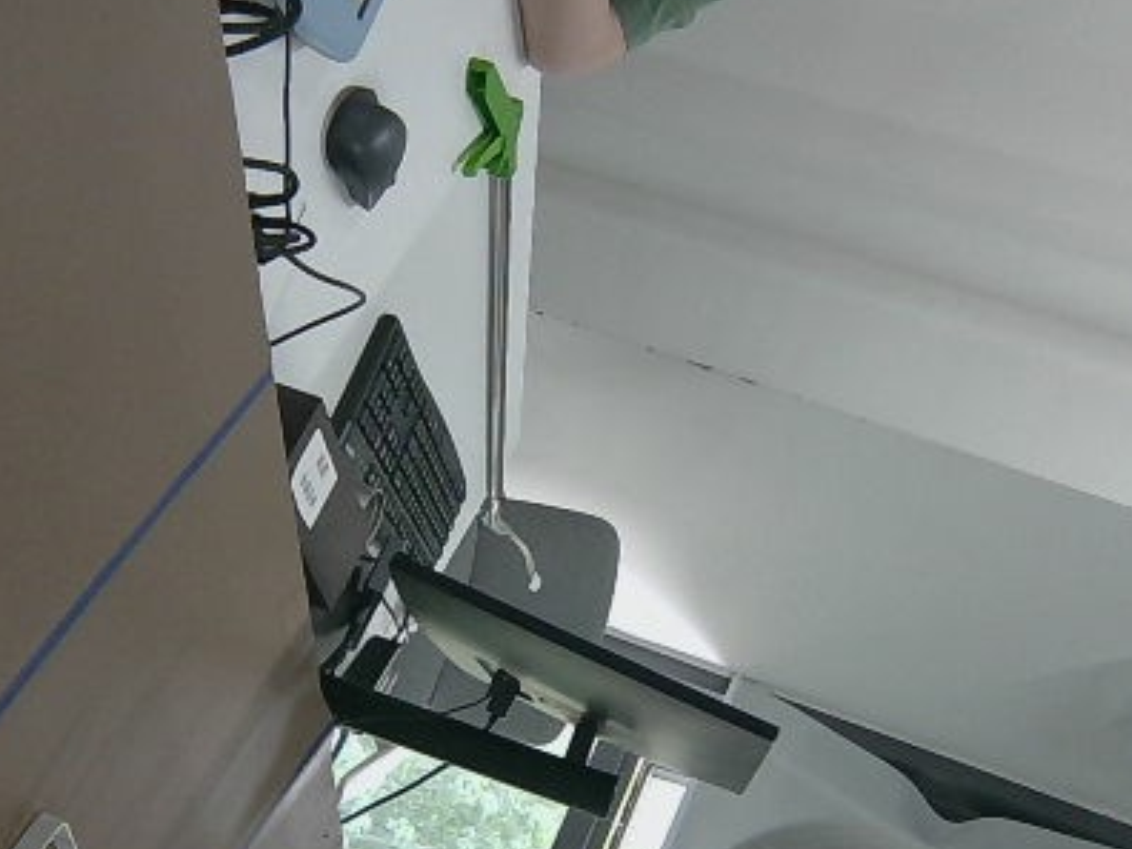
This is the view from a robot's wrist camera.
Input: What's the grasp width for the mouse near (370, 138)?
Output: around 2.8 inches
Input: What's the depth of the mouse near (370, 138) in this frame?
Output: around 38.3 inches
